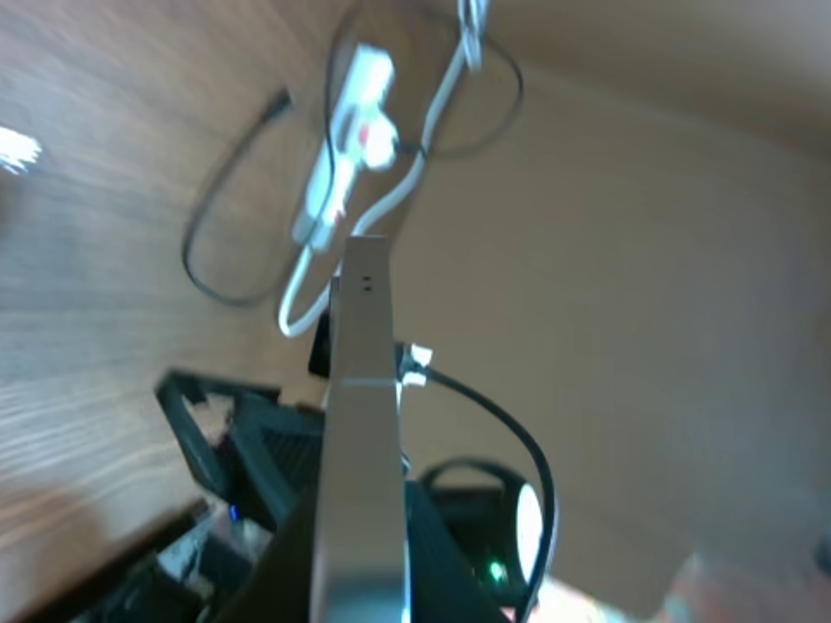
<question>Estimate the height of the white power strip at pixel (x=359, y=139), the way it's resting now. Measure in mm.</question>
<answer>~54 mm.</answer>
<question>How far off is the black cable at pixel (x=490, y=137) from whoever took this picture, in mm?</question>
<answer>~927 mm.</answer>
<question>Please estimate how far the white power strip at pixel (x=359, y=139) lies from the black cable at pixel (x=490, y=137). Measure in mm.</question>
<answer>~463 mm.</answer>
